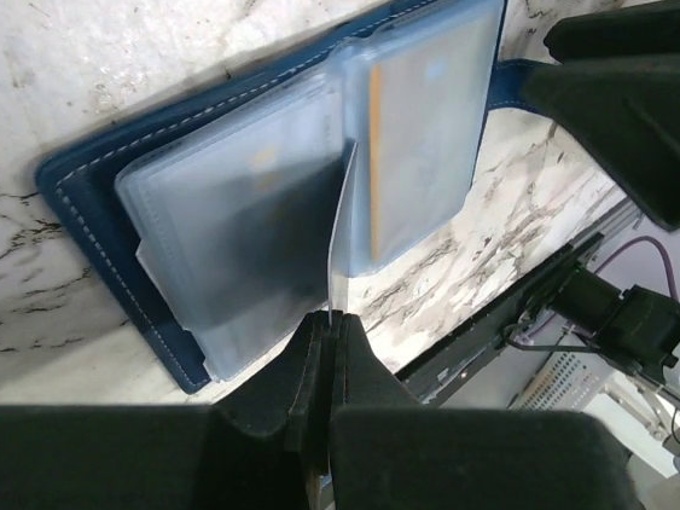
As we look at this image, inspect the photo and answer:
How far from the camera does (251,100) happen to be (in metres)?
0.12

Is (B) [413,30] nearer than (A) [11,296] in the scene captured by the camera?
No

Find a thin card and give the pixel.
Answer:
[342, 229]

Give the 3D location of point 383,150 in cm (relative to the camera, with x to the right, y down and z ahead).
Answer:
(1.4, -3.3, 15.1)

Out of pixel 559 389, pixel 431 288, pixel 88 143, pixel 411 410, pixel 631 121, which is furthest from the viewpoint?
pixel 559 389

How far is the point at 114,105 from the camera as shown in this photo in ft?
0.33

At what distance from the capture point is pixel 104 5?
0.09 m

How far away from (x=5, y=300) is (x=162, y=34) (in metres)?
0.07

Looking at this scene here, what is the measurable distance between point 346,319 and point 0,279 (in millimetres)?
82

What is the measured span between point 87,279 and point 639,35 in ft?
0.69

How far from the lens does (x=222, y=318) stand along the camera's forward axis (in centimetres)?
14.5

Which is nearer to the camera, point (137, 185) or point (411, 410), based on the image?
point (411, 410)

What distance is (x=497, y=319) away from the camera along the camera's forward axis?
0.46 metres

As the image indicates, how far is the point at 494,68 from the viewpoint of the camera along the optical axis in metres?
0.18

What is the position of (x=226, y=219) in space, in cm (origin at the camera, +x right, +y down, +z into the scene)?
(-2.9, -0.9, 12.2)

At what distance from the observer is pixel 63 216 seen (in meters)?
0.10

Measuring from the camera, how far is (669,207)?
0.18m

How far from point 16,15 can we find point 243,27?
0.04m
